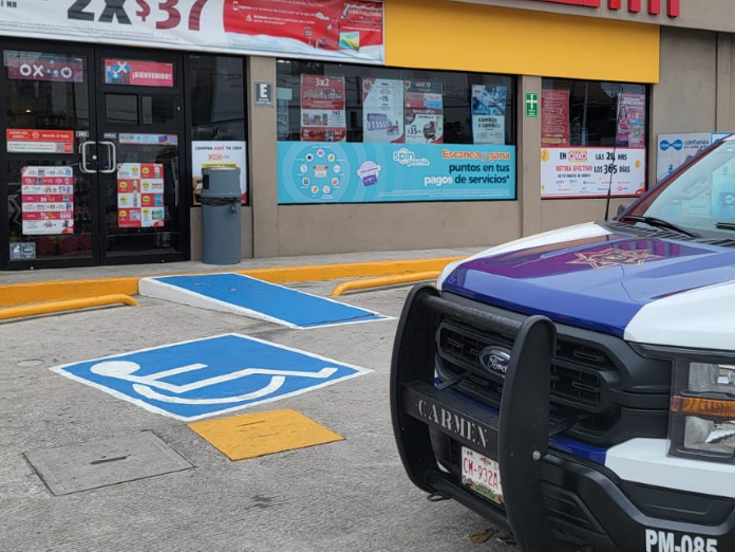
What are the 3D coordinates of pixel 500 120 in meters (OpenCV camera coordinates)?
(2.14, -2.51, 14.80)

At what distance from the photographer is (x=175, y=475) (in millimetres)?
4973

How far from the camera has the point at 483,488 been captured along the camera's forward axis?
11.5ft

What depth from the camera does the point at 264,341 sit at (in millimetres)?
8205

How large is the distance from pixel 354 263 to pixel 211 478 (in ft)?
24.5

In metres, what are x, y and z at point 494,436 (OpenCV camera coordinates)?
(0.45, 0.56, 3.26)

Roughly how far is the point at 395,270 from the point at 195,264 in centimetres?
257

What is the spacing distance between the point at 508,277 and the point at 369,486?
1664mm

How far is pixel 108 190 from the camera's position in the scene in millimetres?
11869

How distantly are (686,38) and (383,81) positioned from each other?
21.0 feet

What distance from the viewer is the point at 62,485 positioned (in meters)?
4.83

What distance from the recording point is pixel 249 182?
12.7 meters

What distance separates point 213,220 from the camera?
472 inches

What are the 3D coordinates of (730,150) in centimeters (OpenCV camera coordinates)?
(186, -64, 464)

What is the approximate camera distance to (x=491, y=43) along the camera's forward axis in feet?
47.0

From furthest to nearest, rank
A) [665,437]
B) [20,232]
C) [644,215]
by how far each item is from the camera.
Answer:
1. [20,232]
2. [644,215]
3. [665,437]

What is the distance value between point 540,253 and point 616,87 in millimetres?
12864

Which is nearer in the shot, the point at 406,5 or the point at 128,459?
the point at 128,459

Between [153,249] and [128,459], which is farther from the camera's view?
[153,249]

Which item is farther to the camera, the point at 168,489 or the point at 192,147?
the point at 192,147

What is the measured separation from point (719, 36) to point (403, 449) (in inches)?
603

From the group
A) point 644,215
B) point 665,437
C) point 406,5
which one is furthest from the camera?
point 406,5

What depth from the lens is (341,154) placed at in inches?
527
